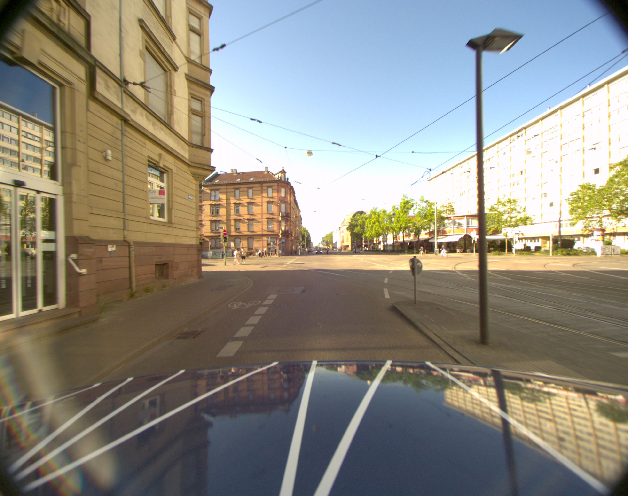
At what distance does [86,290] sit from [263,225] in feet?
150

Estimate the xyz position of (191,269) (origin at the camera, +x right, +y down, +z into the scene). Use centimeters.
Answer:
(-574, 90, 1021)

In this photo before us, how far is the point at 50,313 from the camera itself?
4677mm

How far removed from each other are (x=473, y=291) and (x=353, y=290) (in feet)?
17.0

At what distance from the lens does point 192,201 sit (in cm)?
1050

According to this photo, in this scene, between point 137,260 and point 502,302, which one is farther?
point 502,302

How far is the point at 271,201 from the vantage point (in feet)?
160

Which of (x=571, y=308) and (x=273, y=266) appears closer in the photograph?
(x=571, y=308)

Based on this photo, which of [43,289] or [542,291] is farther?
[542,291]

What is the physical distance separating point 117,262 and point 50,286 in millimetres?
2031

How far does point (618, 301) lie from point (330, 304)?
9.63m

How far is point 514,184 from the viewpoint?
2725 inches

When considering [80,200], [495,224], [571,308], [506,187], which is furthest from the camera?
[506,187]

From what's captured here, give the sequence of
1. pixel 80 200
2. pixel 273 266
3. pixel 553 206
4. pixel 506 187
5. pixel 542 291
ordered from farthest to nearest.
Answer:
1. pixel 506 187
2. pixel 553 206
3. pixel 273 266
4. pixel 542 291
5. pixel 80 200

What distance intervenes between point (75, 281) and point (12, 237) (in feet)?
3.60

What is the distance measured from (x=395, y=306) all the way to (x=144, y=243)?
8765mm

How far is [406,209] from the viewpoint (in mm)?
58202

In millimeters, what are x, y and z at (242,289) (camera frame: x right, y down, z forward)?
(-2977, 1603, 9034)

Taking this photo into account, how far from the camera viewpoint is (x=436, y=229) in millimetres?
42916

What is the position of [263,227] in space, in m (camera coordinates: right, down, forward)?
(-11.41, -5.18, 49.12)

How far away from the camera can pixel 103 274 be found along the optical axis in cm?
584

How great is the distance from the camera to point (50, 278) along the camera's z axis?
429cm

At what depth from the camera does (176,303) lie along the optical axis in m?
6.83
